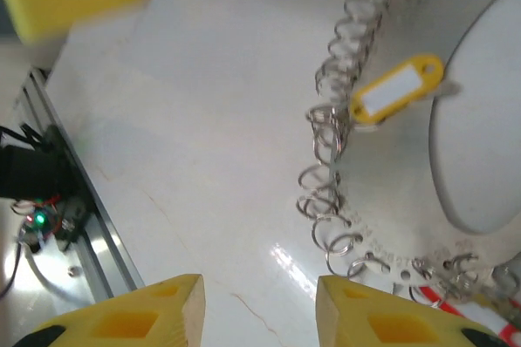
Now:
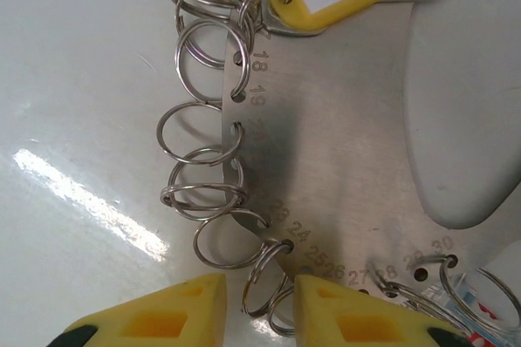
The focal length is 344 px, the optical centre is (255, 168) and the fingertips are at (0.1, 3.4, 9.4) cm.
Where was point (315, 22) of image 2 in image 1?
[373, 119]
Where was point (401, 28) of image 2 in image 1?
[426, 114]
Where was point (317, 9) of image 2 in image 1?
[373, 113]
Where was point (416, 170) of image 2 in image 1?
[447, 195]
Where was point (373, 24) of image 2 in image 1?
[410, 114]
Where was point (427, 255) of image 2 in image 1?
[452, 251]
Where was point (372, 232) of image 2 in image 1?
[411, 233]
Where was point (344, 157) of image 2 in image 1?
[394, 188]
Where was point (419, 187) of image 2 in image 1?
[448, 206]
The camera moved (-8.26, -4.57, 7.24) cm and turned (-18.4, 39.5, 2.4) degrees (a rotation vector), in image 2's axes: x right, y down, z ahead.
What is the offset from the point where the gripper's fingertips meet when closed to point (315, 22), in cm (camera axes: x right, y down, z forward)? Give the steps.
Match in image 1: (373, 119)
Lens distortion: small
With the camera's turn undone = (373, 119) rotated by (18.4, -39.5, -2.4) degrees = (118, -10)
Disparity in x = 118 − 315 = -197 px
Pixels from centre = 118 − 255 = -137 px
Depth = (focal length × move right − pixels from centre × move ahead) ÷ disparity = (344 × (-8.26) − (-137) × 7.24) ÷ (-197) = (-2841.44 − (-991.88)) ÷ (-197) = -1849.56 ÷ (-197) = 9.4 cm
Right of the camera = (x − centre x) × depth ÷ focal length = (315 − 255) × 9.4 ÷ 344 = 1.6 cm
Down from the camera = (y − centre y) × depth ÷ focal length = (22 − 168) × 9.4 ÷ 344 = -4.0 cm
From the fingertips = (right, down, depth) − fingertips = (1.6, -4.0, 9.4) − (0.1, 3.4, 9.4) = (1.5, -7.4, 0.0) cm
Would closing now pinch that exact spot? no
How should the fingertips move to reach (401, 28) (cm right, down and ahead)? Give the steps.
Match in image 1: (426, 114)
Lens distortion: small
With the camera's turn undone = (426, 114) rotated by (18.4, -39.5, -2.4) degrees = (172, -6)
Disparity in x = 172 − 401 = -229 px
Pixels from centre = 172 − 255 = -83 px
Depth = (focal length × move right − pixels from centre × move ahead) ÷ disparity = (344 × (-8.26) − (-83) × 7.24) ÷ (-229) = (-2841.44 − (-600.92)) ÷ (-229) = -2240.52 ÷ (-229) = 9.8 cm
Right of the camera = (x − centre x) × depth ÷ focal length = (401 − 255) × 9.8 ÷ 344 = 4.2 cm
Down from the camera = (y − centre y) × depth ÷ focal length = (28 − 168) × 9.8 ÷ 344 = -4.0 cm
From the fingertips = (right, down, depth) − fingertips = (4.2, -4.0, 9.8) − (0.1, 3.4, 9.4) = (4.1, -7.4, 0.4) cm
Would closing now pinch that exact spot? no
